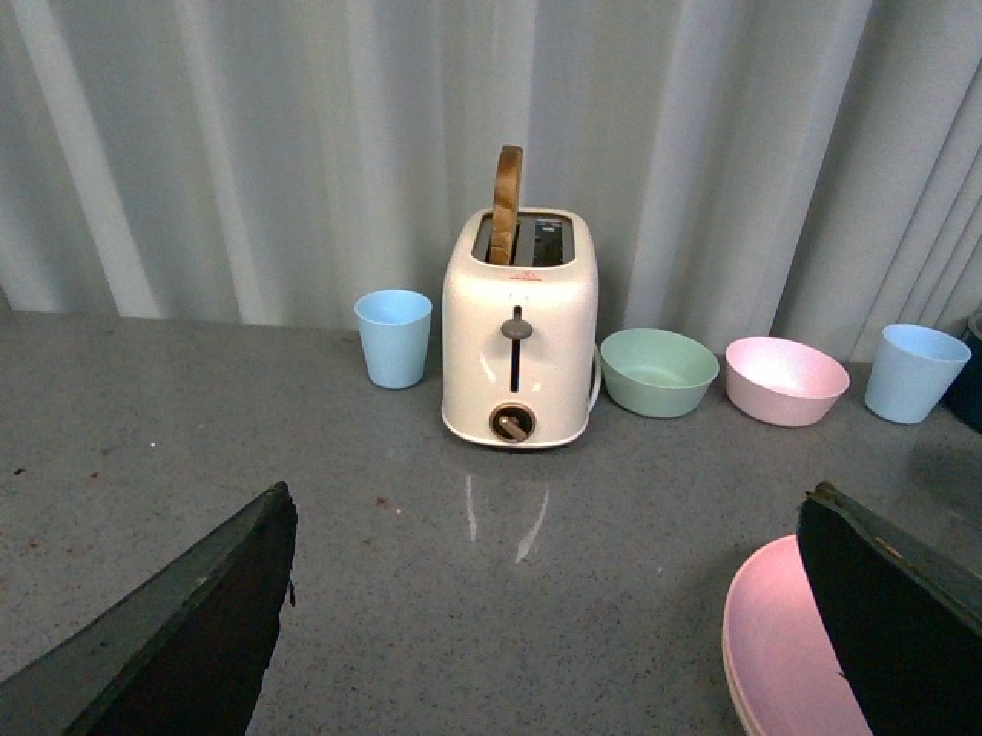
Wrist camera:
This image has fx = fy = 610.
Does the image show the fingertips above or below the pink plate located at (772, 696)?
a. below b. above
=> b.
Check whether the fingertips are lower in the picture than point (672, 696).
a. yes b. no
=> b.
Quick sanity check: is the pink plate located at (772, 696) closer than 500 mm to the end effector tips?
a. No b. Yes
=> b.
